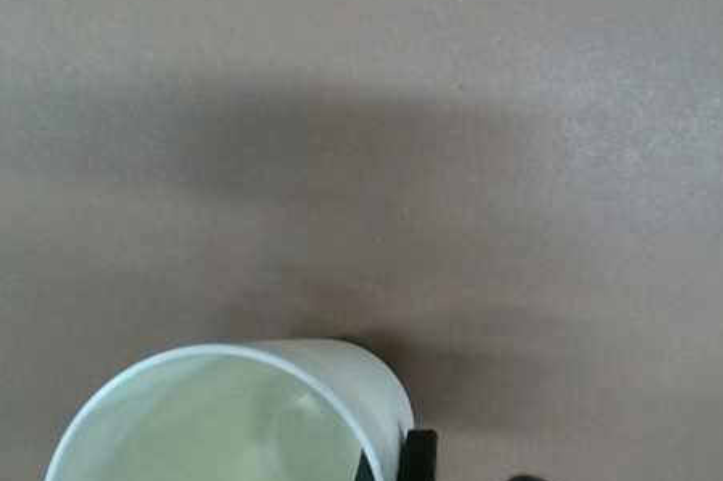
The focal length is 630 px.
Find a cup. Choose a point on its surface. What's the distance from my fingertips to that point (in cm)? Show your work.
Where the fingertips would meet: pixel (399, 462), depth ~ 16.4 cm
Cup: pixel (216, 430), depth ~ 18.1 cm
Ahead = object depth - fingertip depth = 18.1 - 16.4 = 1.7 cm
Right of the fingertips ~ -5.4 cm
Down from the fingertips ~ -0.3 cm
Straight-line distance = sqrt(ahead**2 + right**2 + down**2) = sqrt(1.7**2 + (-5.4)**2 + (-0.3)**2) = 5.7 cm
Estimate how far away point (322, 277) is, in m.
0.199
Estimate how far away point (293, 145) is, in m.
0.193
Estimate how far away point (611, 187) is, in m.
0.190
